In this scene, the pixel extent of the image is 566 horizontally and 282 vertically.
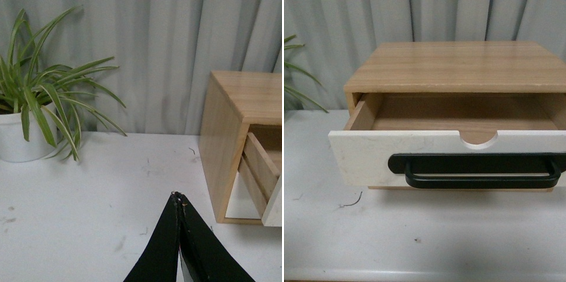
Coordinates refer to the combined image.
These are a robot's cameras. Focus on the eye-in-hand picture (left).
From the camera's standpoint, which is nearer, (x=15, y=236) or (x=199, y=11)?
(x=15, y=236)

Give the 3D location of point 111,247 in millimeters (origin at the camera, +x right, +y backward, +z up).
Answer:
(-46, -371, -169)

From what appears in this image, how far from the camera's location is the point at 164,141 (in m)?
0.668

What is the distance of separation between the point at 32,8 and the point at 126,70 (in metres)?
0.250

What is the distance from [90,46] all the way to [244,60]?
378 millimetres

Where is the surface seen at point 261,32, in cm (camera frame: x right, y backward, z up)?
(27.3, -51.5, 24.6)

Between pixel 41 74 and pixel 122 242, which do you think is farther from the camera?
pixel 41 74

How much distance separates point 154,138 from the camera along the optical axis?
0.681m

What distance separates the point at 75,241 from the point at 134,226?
9.9 centimetres

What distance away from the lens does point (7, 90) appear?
1.719ft

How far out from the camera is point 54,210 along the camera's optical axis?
1.445 feet

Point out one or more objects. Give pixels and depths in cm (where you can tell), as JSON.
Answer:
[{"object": "potted plant", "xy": [20, 116]}, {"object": "cabinet", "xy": [223, 135], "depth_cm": 39.1}]

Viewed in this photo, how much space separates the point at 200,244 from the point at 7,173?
0.565 meters

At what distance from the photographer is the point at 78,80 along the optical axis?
599 mm

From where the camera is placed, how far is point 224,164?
0.378m

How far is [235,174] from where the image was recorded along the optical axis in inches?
13.77

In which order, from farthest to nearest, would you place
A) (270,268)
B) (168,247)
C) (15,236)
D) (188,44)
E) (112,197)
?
1. (188,44)
2. (112,197)
3. (15,236)
4. (270,268)
5. (168,247)

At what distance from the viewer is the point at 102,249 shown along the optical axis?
0.369 m
